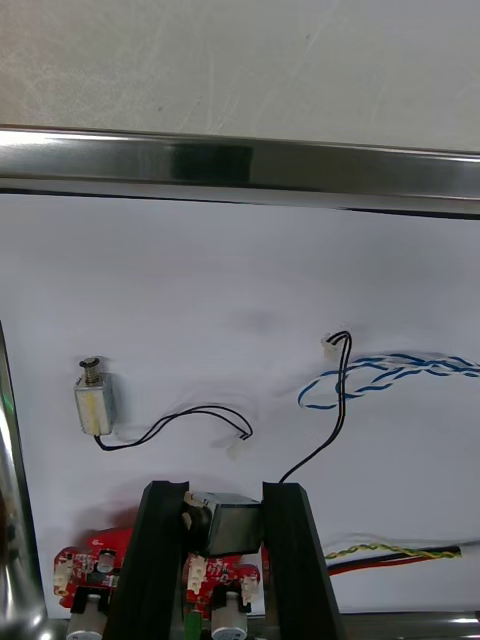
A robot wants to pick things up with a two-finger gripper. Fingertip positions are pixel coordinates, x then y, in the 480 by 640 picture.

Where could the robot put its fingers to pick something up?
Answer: [[54, 410], [143, 404]]

